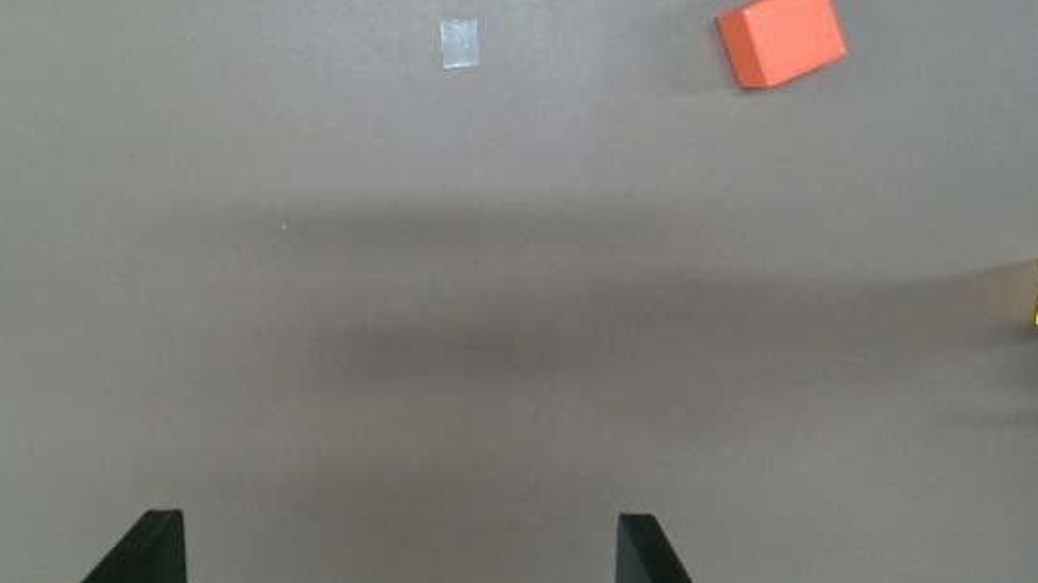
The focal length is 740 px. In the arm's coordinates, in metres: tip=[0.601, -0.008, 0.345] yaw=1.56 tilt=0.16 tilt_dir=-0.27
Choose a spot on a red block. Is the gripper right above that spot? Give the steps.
Red block: at (787, 35)
Spot straight below the gripper: (454, 221)
Offset right in the picture ≈ 0.204 m
Offset up in the picture ≈ 0.119 m
Picture right, in the arm's axes = (cos(yaw), sin(yaw)) = (cos(1.56), sin(1.56)) = (0.011, 1.000)
Picture up, in the arm's axes = (-sin(yaw), cos(yaw)) = (-1.000, 0.011)
Move = offset right × picture right + offset up × picture up = 0.204 × (0.011, 1.000) + 0.119 × (-1.000, 0.011) = (-0.117, 0.205) m
Goal = tip + move = (0.601, -0.008) + (-0.117, 0.205) = (0.484, 0.197) m
Length of the move = √((-0.117)² + 0.205²) = 0.236 m
Lined up (within 0.02 m)? 0.236 ≥ 0.02, so no
